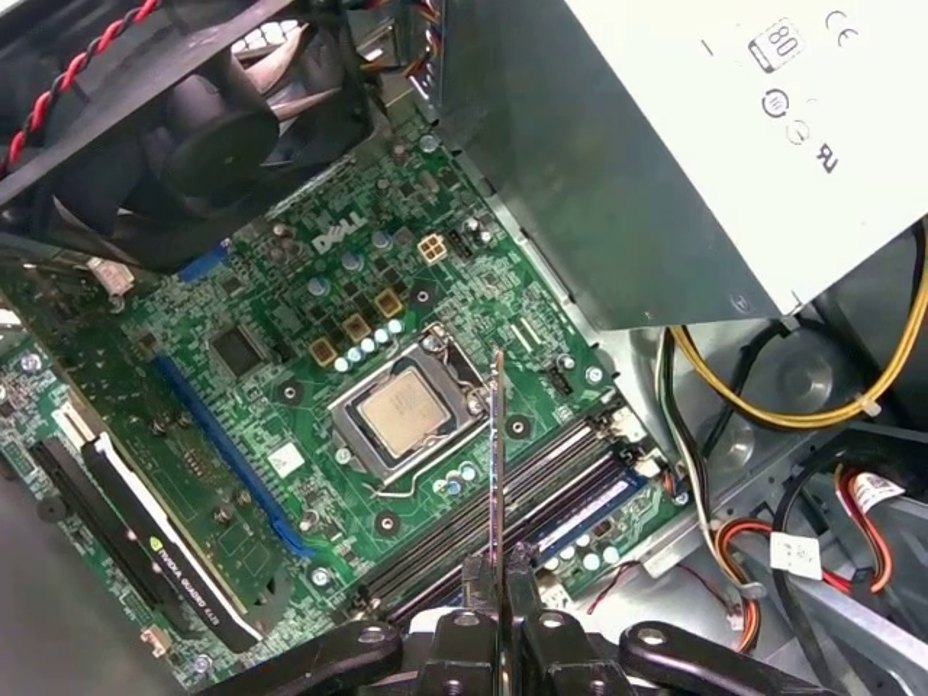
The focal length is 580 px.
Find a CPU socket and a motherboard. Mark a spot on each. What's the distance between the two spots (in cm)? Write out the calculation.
CPU socket: at (403, 419), depth: about 26.1 cm
Motherboard: at (250, 431), depth: about 26.3 cm
Gap across the image: about 7.1 cm
Depth gap = 26.3 - 26.1 = 0.2 cm
Straight-line distance = sqrt(gap across the image^2 + depth gap^2) = sqrt(7.1^2 + 0.2^2) = 7.1 cm
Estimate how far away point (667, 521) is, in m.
0.275
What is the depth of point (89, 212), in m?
0.156
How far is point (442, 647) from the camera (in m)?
0.094
